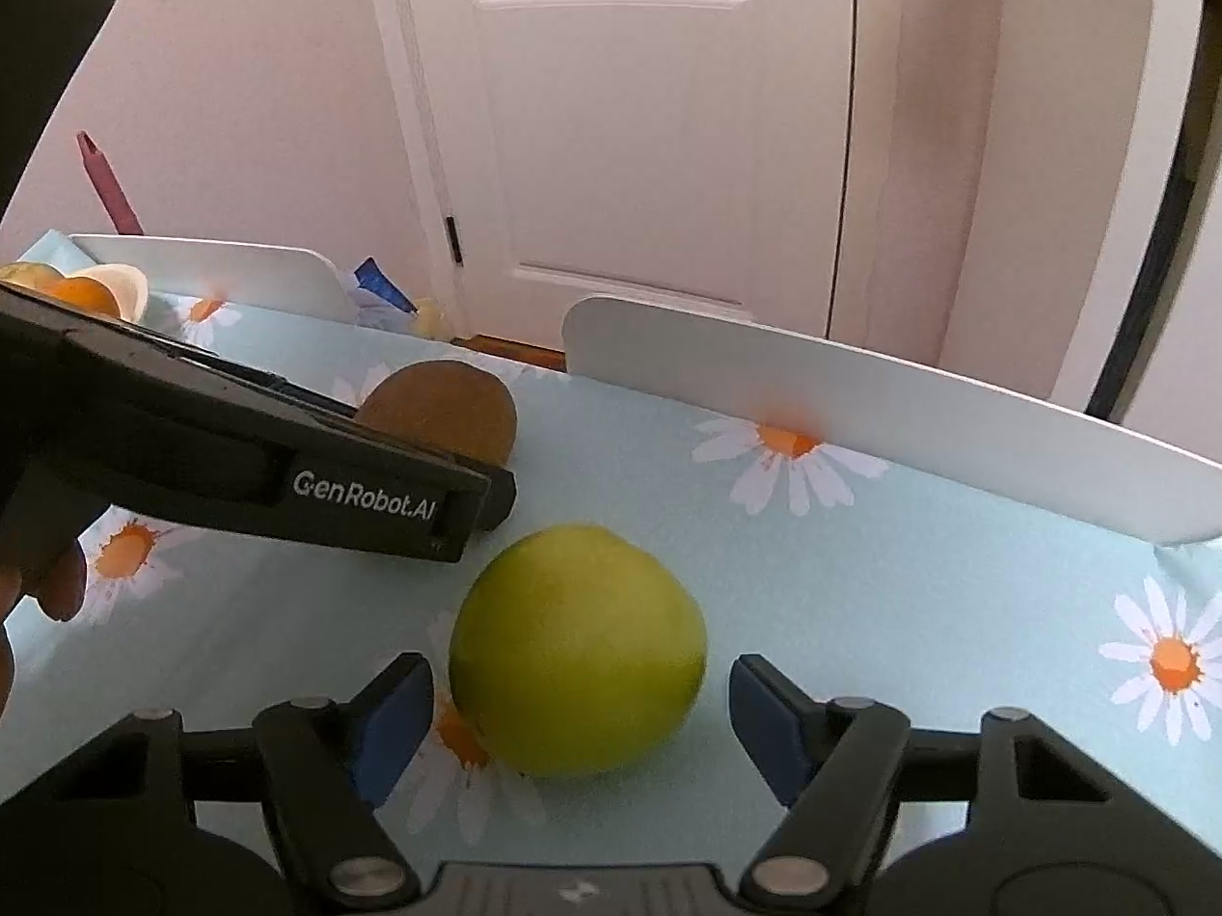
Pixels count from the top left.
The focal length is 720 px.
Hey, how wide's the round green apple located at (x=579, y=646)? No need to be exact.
About 0.05 meters.

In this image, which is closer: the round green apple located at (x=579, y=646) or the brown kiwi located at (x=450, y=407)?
The round green apple.

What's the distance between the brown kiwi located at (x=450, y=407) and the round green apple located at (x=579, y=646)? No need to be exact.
About 0.11 meters.

